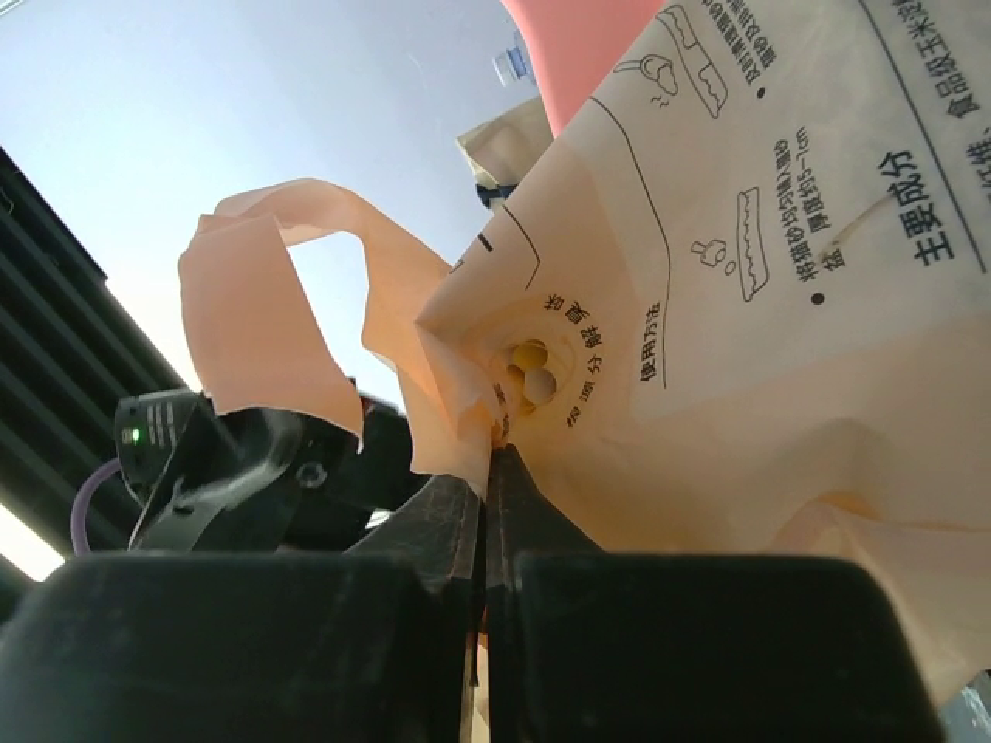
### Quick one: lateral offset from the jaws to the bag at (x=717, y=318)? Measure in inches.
It comes to 1.7 inches to the right.

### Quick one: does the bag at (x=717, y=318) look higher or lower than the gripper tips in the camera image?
In the camera image, the bag at (x=717, y=318) appears higher than the gripper tips.

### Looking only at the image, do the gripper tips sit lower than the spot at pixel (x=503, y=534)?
No.

